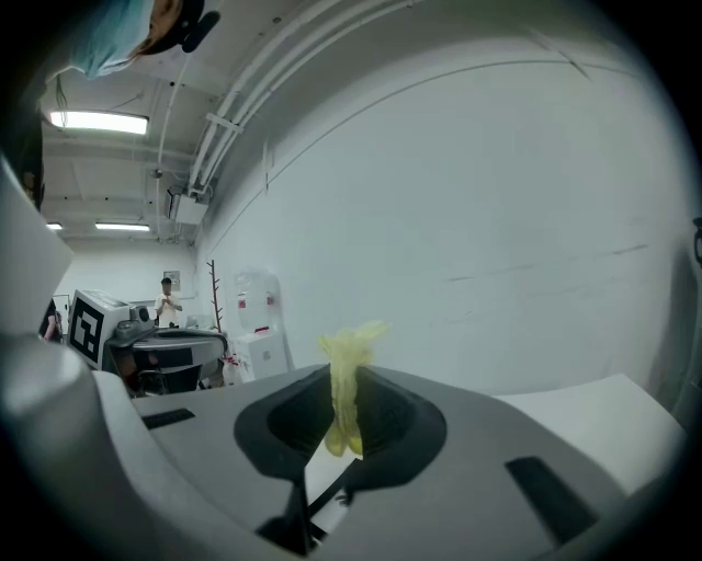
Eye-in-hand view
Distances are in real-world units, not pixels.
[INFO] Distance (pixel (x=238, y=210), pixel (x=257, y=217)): 61.0 centimetres
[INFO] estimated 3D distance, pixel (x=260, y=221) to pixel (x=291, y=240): 57.0 centimetres
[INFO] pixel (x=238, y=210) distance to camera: 174.1 centimetres
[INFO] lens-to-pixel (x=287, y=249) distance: 115.3 centimetres
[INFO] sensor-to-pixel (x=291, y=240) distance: 113.0 centimetres
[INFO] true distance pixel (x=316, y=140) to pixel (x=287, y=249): 84.2 centimetres
